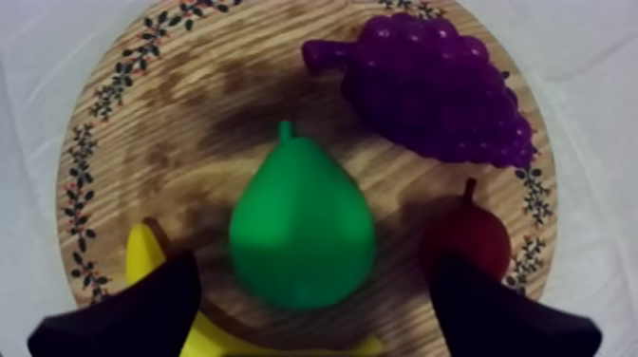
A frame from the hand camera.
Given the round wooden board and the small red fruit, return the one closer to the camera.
small red fruit
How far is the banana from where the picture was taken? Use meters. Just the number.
0.168
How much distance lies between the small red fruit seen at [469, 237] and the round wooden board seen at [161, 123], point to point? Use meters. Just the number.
0.172
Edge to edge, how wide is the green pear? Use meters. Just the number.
0.063
